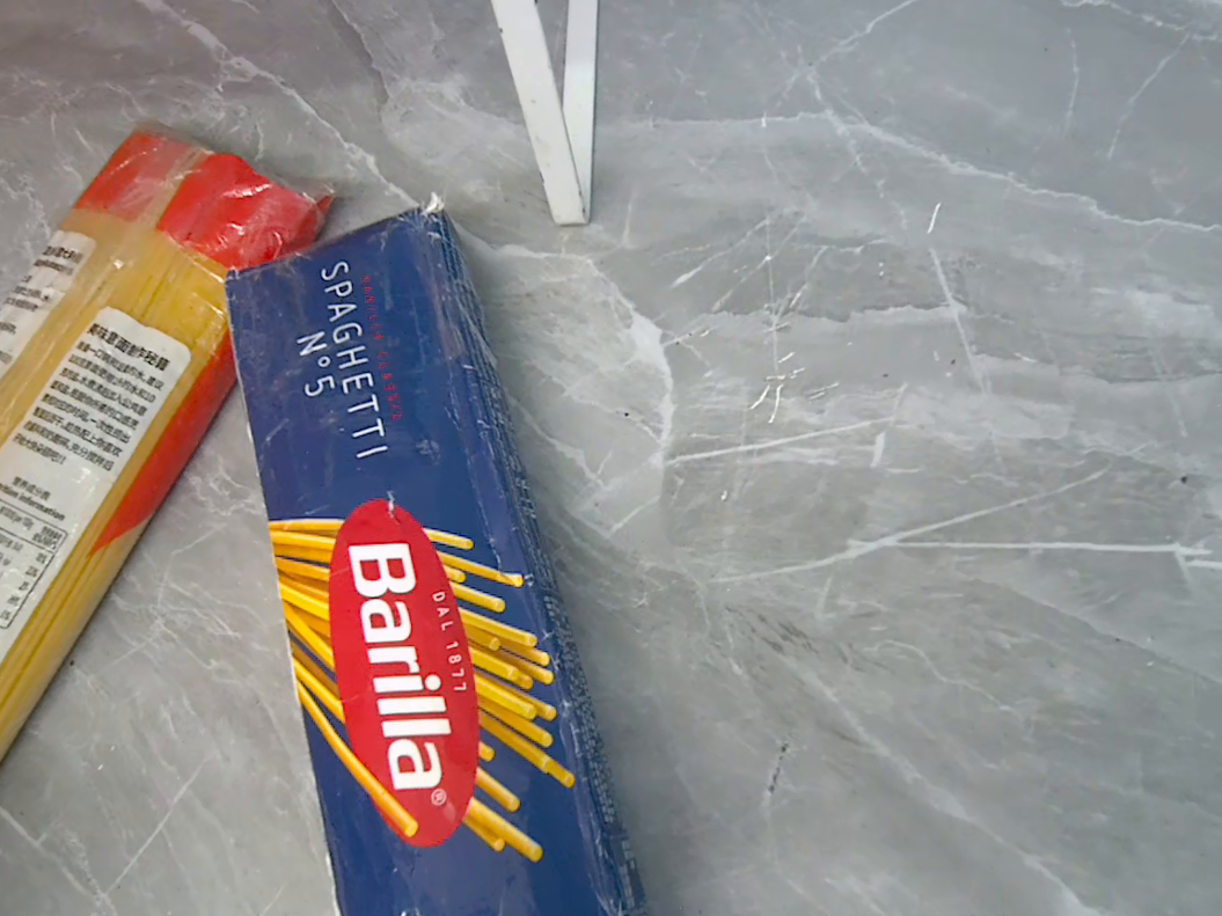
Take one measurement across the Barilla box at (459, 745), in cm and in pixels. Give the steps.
Physical span ≈ 6.7 cm
Opposite edges: (316, 780), (591, 714)
Span in pixels = √((591 − 316)² + (780 − 714)²) = 283 px
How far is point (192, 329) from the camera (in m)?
0.251
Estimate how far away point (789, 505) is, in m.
0.238
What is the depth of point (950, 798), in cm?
20.7
